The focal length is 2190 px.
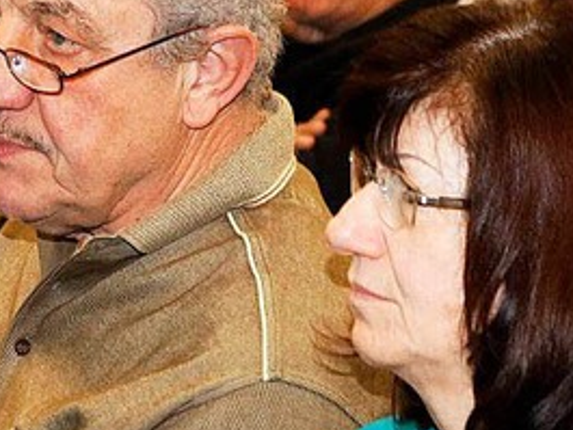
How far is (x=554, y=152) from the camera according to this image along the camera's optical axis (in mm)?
1997

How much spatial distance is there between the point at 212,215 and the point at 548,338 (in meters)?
0.55

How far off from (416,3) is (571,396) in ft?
6.07

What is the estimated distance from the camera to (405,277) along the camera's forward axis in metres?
2.10

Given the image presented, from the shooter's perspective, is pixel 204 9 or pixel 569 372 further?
pixel 204 9

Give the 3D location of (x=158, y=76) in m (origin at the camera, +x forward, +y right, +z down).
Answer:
(2.47, -0.14, -0.16)

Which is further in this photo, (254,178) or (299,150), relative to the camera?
(299,150)

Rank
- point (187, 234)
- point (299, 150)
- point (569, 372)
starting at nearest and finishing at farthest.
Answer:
point (569, 372) → point (187, 234) → point (299, 150)

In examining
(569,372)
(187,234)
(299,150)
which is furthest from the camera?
(299,150)

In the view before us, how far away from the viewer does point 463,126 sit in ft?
6.79

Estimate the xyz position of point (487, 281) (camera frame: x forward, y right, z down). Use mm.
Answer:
(2026, 184, 61)

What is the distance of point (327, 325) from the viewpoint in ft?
7.75

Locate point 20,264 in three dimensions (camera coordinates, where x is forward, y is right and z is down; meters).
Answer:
(2.69, -0.33, 0.06)

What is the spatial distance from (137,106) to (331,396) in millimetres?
407

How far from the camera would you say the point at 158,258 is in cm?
243

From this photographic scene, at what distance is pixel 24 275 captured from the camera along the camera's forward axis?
266 cm

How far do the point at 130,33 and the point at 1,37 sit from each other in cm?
15

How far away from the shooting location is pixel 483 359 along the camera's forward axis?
6.68 ft

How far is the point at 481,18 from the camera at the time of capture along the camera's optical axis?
2133 millimetres

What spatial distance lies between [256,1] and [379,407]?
1.61 ft

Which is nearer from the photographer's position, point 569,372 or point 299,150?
point 569,372

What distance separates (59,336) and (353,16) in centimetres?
142

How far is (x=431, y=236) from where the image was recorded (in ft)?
6.83
